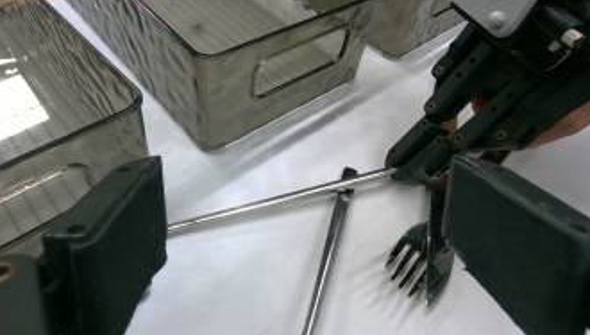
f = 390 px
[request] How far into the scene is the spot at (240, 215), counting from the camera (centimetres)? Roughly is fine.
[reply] Approximately 23 centimetres
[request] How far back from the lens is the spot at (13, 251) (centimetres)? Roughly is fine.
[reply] Approximately 16 centimetres
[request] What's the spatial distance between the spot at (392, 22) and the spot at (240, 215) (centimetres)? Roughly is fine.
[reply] Approximately 21 centimetres
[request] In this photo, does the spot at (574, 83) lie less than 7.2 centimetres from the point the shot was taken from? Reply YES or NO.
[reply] NO
